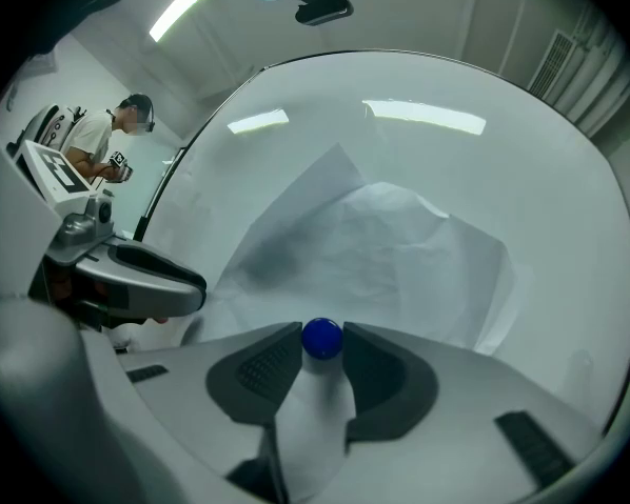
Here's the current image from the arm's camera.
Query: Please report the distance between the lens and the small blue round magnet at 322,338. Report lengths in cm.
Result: around 11 centimetres
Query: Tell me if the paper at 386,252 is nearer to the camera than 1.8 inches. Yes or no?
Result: no
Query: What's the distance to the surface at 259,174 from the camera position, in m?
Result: around 0.16 metres
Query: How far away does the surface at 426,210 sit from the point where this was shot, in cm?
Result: around 9 centimetres
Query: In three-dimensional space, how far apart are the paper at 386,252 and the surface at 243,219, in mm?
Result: around 135 millimetres
